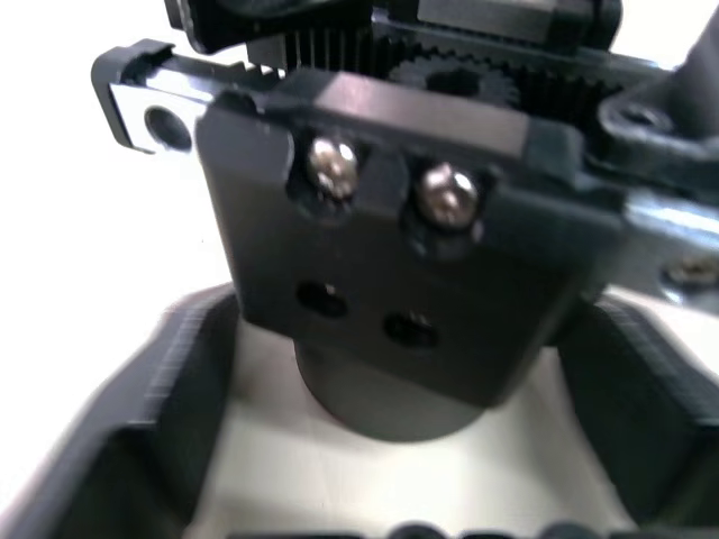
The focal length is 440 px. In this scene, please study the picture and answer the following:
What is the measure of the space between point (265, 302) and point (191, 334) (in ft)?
0.07

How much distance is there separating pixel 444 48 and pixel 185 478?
0.07 metres

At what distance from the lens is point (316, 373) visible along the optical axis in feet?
0.27

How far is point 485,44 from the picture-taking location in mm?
60

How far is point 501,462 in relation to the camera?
0.08 m

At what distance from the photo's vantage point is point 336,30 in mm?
61

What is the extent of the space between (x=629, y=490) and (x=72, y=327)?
0.11 metres

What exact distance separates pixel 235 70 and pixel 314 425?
0.06m

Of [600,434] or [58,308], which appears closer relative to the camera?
[600,434]

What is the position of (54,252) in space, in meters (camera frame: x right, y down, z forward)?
(-0.077, -0.004, 0.110)

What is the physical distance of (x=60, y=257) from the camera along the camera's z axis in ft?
0.36

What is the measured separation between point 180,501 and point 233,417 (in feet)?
0.07

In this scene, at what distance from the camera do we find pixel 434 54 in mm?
60

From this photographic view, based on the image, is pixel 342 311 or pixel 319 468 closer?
pixel 342 311

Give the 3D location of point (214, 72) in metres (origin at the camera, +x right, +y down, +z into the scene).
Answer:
(-0.020, -0.027, 0.060)

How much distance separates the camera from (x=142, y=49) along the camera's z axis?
0.203 ft

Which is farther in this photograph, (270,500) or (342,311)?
(270,500)

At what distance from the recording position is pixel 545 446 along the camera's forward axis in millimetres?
84

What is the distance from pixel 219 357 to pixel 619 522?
77 mm

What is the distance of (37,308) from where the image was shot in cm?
9.9

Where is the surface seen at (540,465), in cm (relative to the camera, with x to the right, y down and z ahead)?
(3.4, 3.7, 8.2)
